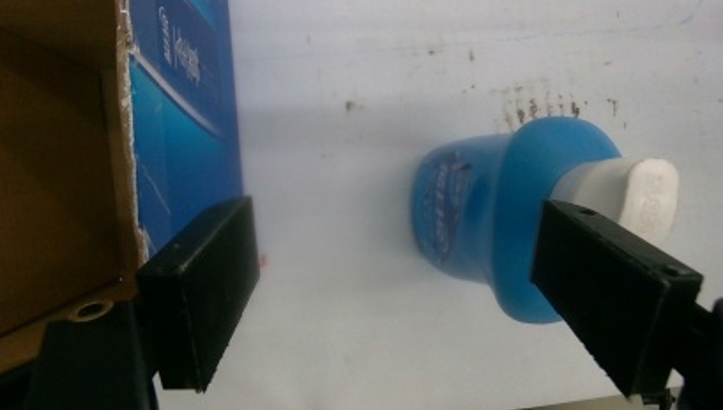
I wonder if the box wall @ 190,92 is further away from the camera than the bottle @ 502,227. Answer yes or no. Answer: yes
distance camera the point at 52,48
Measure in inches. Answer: 8.7 in
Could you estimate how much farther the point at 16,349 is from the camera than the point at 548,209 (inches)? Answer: 2.8 in
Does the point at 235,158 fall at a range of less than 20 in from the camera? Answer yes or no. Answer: yes
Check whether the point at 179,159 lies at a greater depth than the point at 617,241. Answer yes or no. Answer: yes
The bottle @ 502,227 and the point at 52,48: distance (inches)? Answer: 10.4 in
